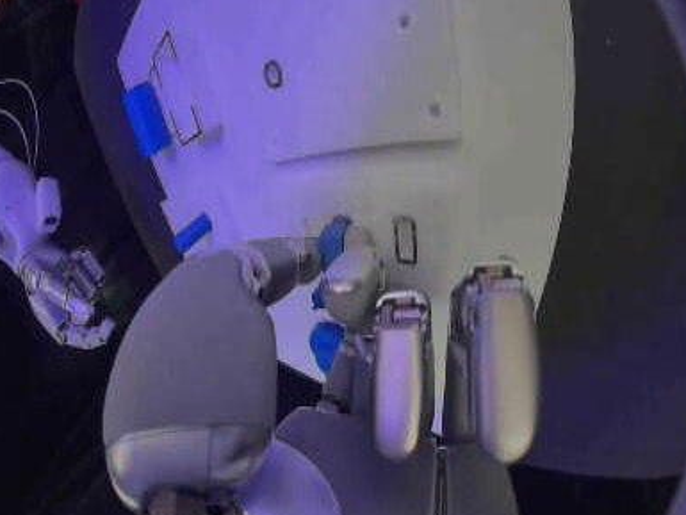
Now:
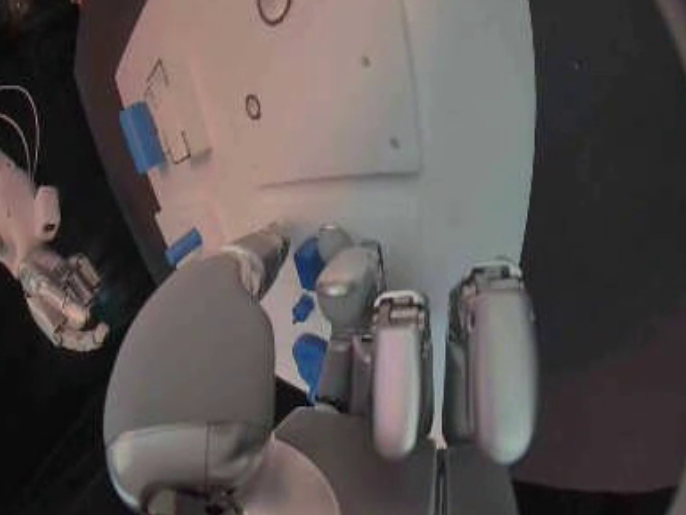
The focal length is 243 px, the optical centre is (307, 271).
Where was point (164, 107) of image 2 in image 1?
[171, 85]
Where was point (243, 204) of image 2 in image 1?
[258, 182]
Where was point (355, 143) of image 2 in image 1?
[390, 110]
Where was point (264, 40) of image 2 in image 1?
[288, 0]
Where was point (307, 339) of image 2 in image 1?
[325, 327]
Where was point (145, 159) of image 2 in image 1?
[149, 143]
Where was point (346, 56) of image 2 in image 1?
[381, 16]
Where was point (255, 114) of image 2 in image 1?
[275, 83]
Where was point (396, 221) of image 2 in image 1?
[432, 196]
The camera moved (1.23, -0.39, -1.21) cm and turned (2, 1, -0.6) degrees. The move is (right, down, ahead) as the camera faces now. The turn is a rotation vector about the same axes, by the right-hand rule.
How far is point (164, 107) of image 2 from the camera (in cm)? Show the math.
In image 1: (171, 85)
Lens distortion: too large to triangulate
Estimated depth ~ 16.3 cm
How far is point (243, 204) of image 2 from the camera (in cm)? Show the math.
In image 1: (258, 182)
Lens distortion: too large to triangulate
Estimated depth ~ 18.4 cm
